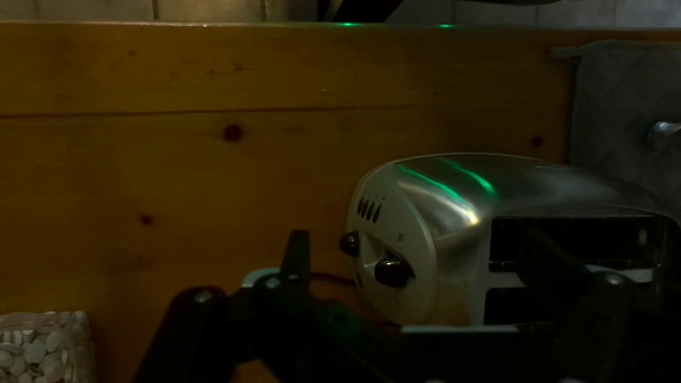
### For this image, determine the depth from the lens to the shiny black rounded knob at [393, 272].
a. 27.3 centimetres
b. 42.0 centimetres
a

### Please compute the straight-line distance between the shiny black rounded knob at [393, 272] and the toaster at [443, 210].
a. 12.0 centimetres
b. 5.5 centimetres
b

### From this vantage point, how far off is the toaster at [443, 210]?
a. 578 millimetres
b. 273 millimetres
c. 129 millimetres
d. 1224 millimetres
b

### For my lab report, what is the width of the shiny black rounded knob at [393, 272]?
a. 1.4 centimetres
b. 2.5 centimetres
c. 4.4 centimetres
b

